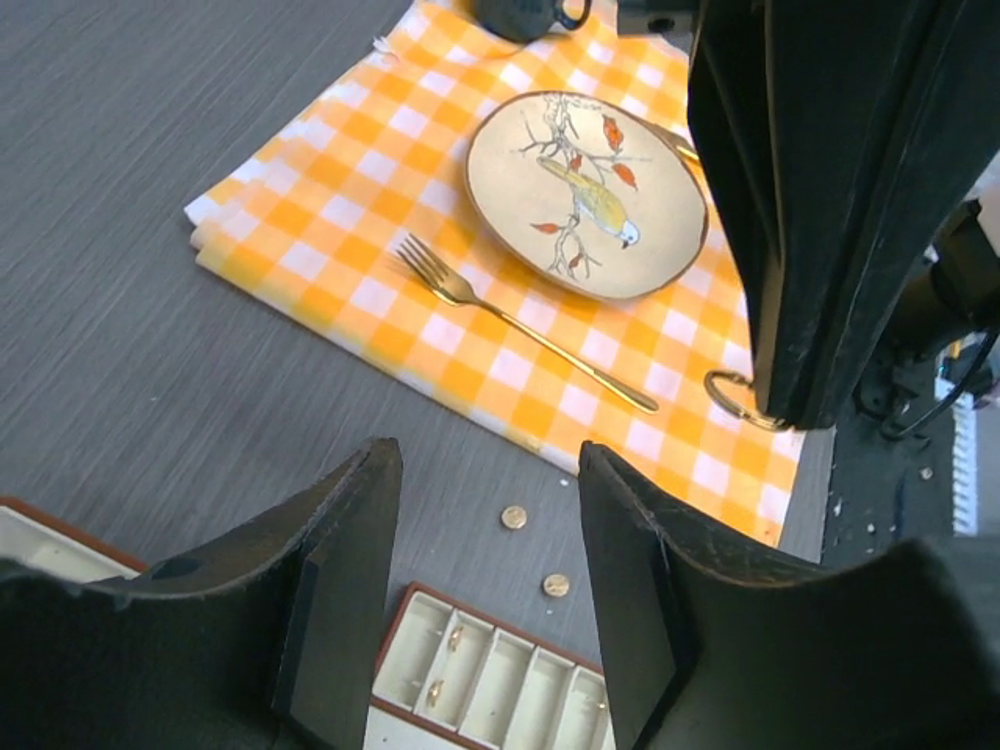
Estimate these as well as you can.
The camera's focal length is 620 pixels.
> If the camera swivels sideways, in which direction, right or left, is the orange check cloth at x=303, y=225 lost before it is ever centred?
right
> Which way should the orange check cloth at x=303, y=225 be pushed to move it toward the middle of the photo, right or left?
right
